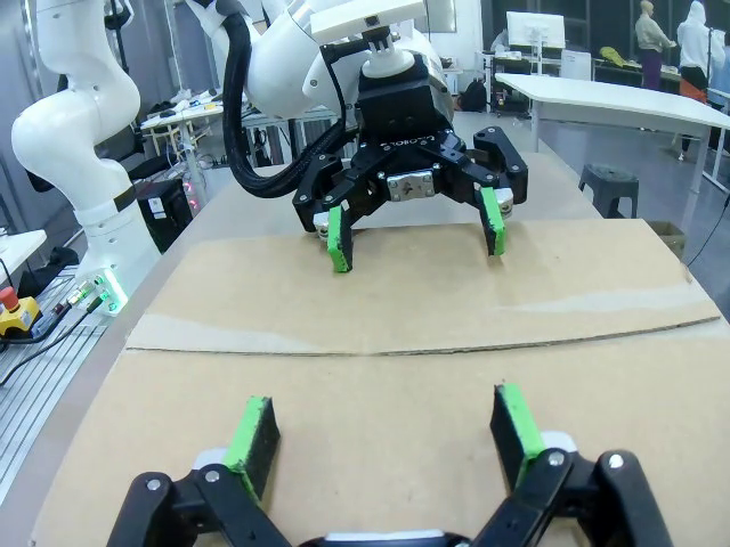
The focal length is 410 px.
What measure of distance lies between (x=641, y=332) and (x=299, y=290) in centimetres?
18.9

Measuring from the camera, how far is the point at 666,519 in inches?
3.59

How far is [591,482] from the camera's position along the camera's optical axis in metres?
0.080

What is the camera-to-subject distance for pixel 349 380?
0.583 feet

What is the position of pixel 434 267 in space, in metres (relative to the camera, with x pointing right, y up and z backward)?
(0.040, 0.008, -0.241)

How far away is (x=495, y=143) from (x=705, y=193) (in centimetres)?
343.0

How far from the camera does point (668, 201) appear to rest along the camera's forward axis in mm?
2373

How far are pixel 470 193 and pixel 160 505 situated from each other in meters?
0.230

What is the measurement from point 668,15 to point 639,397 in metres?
6.347

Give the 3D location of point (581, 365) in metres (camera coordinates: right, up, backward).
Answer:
(0.095, -0.037, -0.162)

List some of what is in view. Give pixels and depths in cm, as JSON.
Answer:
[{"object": "box", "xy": [456, 377], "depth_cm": 17.1}]

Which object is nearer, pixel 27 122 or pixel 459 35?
pixel 27 122

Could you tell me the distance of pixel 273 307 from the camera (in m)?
0.225

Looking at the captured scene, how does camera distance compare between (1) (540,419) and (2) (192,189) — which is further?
(2) (192,189)

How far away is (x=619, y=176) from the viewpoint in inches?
68.43

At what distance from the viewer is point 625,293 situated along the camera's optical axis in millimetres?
200

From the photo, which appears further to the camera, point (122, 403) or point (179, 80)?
point (179, 80)

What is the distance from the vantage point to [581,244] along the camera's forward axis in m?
0.243
